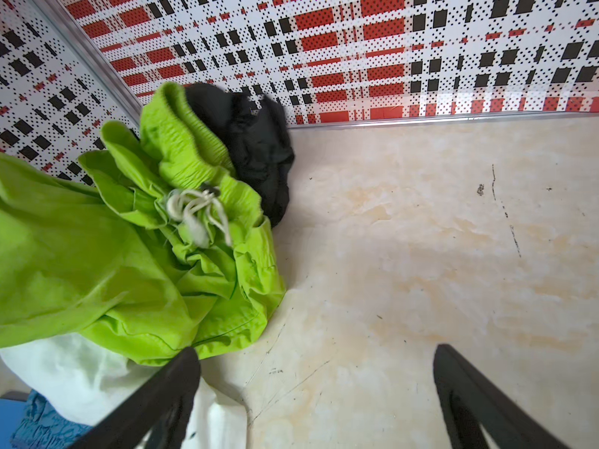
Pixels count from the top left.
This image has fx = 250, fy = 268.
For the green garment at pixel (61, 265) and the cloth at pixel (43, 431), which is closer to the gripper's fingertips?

the green garment

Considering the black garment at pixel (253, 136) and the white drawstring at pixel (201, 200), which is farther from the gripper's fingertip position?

the black garment

